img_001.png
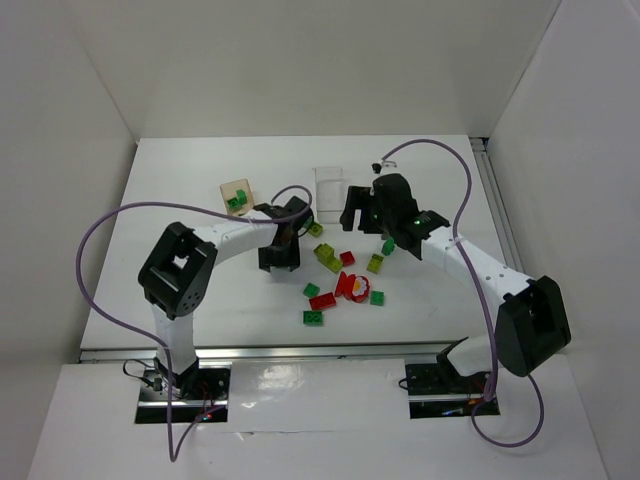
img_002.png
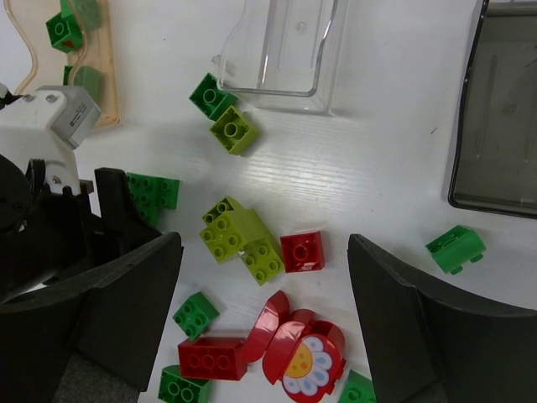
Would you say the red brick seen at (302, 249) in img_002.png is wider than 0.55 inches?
Yes
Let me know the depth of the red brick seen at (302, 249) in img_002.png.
11 inches
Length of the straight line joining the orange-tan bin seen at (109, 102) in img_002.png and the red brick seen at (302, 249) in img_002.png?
11 inches
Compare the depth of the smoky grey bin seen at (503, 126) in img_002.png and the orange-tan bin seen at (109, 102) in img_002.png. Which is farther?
The orange-tan bin
